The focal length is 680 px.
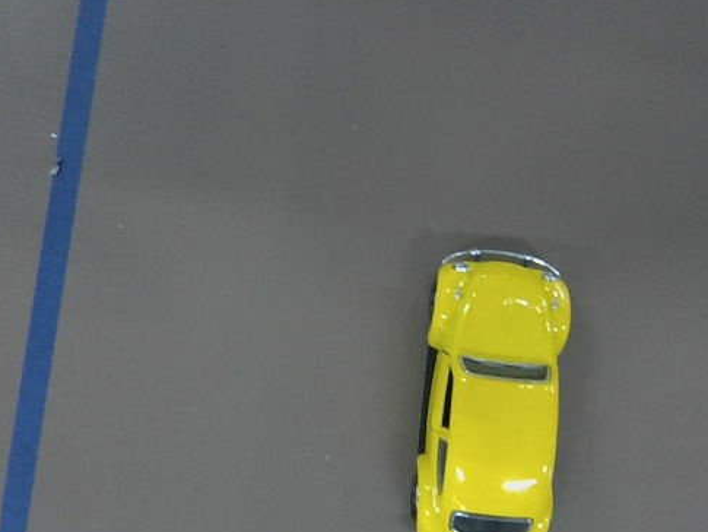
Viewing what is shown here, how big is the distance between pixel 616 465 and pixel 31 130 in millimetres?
250

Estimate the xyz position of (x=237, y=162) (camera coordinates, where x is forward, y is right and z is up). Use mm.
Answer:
(257, -43, 38)

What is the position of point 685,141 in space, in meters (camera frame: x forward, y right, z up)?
(0.259, 0.128, 0.048)

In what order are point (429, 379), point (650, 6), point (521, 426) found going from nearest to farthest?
point (521, 426) → point (429, 379) → point (650, 6)

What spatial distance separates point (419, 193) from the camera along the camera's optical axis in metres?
0.26

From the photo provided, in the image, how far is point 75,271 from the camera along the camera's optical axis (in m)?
0.25

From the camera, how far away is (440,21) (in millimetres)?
264

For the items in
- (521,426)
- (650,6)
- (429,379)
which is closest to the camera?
(521,426)

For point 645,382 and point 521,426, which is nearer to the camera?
point 521,426

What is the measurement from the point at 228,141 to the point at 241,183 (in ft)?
0.06

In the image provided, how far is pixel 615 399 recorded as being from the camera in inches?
9.78

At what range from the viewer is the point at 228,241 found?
254mm

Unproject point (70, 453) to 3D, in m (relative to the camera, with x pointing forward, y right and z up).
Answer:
(0.245, -0.102, -0.068)

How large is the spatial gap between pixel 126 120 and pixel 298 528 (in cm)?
16.3

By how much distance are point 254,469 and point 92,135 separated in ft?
0.45

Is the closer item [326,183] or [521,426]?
[521,426]

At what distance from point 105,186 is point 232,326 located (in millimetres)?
70

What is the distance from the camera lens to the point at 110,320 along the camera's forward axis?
0.25m

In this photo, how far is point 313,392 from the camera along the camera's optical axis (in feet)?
0.81

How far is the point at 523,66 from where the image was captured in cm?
26.2

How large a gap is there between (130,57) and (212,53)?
30 millimetres

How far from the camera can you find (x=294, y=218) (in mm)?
255

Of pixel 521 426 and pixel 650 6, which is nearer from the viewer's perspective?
pixel 521 426
